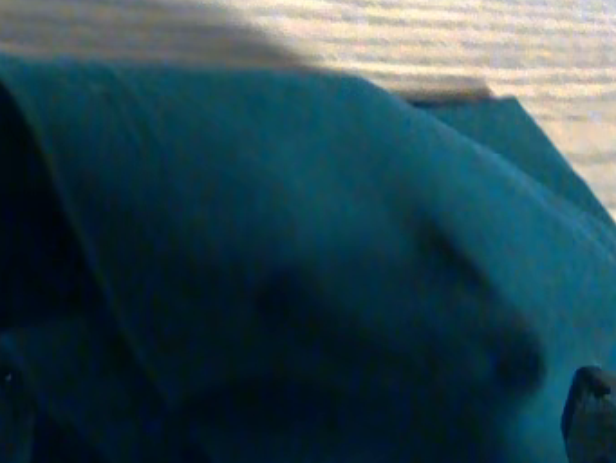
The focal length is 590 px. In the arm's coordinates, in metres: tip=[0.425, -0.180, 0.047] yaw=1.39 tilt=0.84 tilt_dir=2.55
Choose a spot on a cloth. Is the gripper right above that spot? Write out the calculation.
Cloth: at (286, 268)
Spot straight below the gripper: (198, 388)
Offset right in the picture: about 0.020 m
Offset up in the picture: about 0.030 m
Picture right, in the arm's axes = (cos(yaw), sin(yaw)) = (cos(1.39), sin(1.39)) = (0.180, 0.984)
Picture up, in the arm's axes = (-sin(yaw), cos(yaw)) = (-0.984, 0.180)
Move = offset right * picture right + offset up * picture up = 0.020 * (0.180, 0.984) + 0.030 * (-0.984, 0.180) = (-0.026, 0.025) m
New position = tip + move = (0.425, -0.180) + (-0.026, 0.025) = (0.399, -0.155) m
Length of the move = sqrt((-0.026)^2 + 0.025^2) = 0.036 m
Lined up (within 0.02 m)? 0.036 >= 0.02, so no
